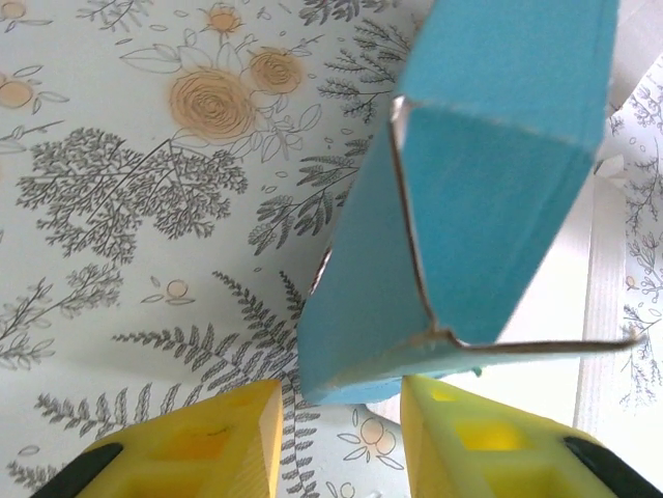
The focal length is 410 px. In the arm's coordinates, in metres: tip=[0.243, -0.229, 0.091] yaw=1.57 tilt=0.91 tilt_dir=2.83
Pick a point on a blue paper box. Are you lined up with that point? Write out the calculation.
Blue paper box: pixel (474, 170)
Going straight down, the gripper lands at: (342, 397)
Offset right in the picture ≈ -0.003 m
Offset up in the picture ≈ 0.026 m
Picture right, in the arm's axes = (cos(yaw), sin(yaw)) = (cos(1.57), sin(1.57)) = (0.001, 1.000)
Picture up, in the arm's axes = (-sin(yaw), cos(yaw)) = (-1.000, 0.001)
Move = offset right × picture right + offset up × picture up = -0.003 × (0.001, 1.000) + 0.026 × (-1.000, 0.001) = (-0.026, -0.003) m
Goal = tip + move = (0.243, -0.229) + (-0.026, -0.003) = (0.217, -0.232) m
Length of the move = √((-0.026)² + (-0.003)²) = 0.026 m
Lined up (within 0.02 m)? 0.026 ≥ 0.02, so no
